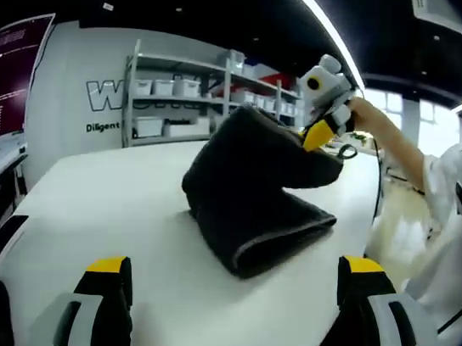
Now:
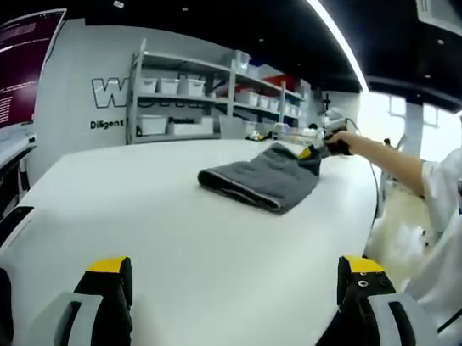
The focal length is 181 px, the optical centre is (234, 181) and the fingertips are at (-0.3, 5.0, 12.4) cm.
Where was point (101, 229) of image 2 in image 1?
[96, 237]
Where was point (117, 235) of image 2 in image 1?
[113, 243]
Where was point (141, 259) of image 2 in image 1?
[139, 265]
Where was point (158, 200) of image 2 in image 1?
[153, 206]
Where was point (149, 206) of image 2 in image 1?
[144, 213]
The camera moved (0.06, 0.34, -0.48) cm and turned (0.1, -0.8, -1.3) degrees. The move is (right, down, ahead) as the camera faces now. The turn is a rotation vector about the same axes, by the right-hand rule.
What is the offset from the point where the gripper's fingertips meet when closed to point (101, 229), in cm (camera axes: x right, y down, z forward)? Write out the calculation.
In image 1: (96, 237)
Lens distortion: too large to triangulate
Depth ≈ 18.8 cm
Right of the camera ≈ -17.8 cm
Down from the camera ≈ 6.5 cm
From the fingertips = (right, down, depth) − fingertips = (-17.8, 6.5, 18.8) − (-0.3, 5.0, 12.4) = (-17.5, 1.5, 6.4) cm
Between the fingers? no
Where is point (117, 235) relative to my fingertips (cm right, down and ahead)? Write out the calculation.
In image 1: (113, 243)
Lens distortion: too large to triangulate
Depth ≈ 18.4 cm
Right of the camera ≈ -14.5 cm
Down from the camera ≈ 6.7 cm
From the fingertips = (right, down, depth) − fingertips = (-14.5, 6.7, 18.4) − (-0.3, 5.0, 12.4) = (-14.2, 1.7, 6.0) cm
Between the fingers? no
